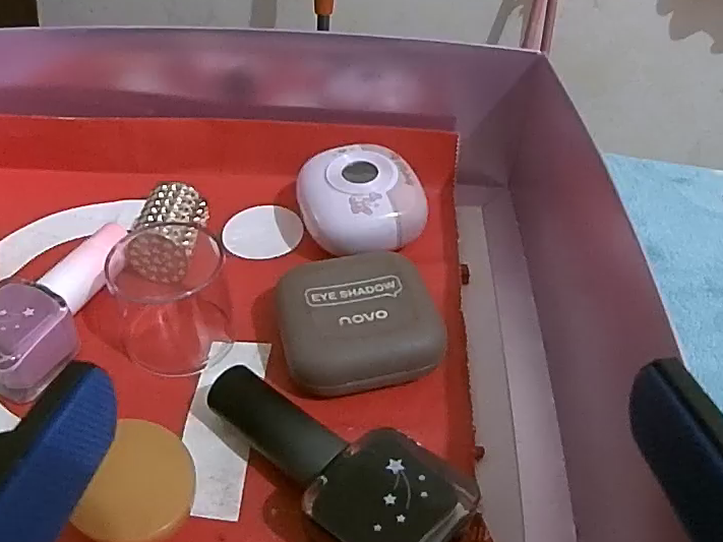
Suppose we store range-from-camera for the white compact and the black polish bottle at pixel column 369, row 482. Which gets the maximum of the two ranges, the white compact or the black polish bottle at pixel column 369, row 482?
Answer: The white compact
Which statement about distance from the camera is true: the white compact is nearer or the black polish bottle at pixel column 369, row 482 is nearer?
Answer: The black polish bottle is nearer
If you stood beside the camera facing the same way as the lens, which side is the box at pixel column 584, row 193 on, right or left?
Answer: Right
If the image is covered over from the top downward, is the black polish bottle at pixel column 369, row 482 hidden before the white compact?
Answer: No
